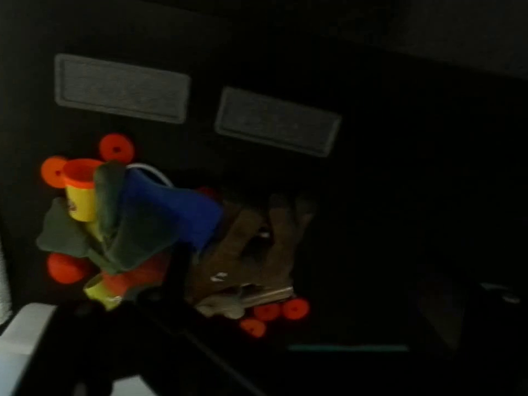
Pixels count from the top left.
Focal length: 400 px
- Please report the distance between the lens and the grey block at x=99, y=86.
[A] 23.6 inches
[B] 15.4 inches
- B
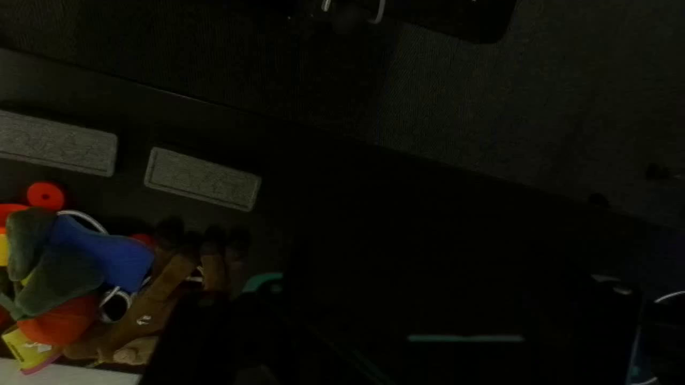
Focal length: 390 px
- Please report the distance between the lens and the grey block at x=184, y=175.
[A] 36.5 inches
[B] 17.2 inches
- B
